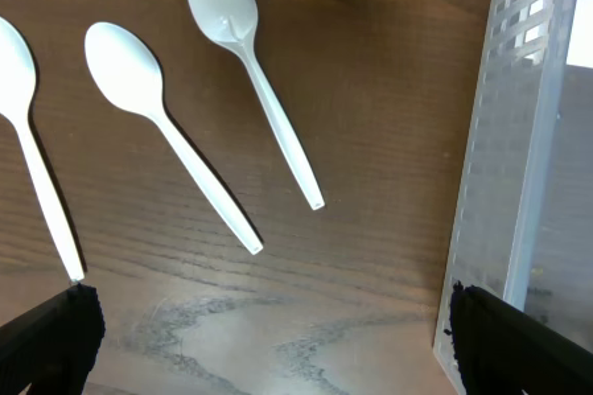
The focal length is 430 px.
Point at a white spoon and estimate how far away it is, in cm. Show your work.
Location: (123, 64)
Endpoints: (94, 24), (232, 232)
Span in pixels = sqrt((232 - 94)^2 + (232 - 24)^2) = 250 px
True span: about 15.0 cm
Distance from the camera = focal length * true span / span in pixels = 430 * 15.0 / 250 = 25.8 cm
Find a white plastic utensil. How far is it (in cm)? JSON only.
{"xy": [1, 66], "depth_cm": 25.5}
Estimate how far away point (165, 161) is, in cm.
25.9
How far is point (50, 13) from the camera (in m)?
0.256
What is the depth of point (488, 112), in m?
0.239
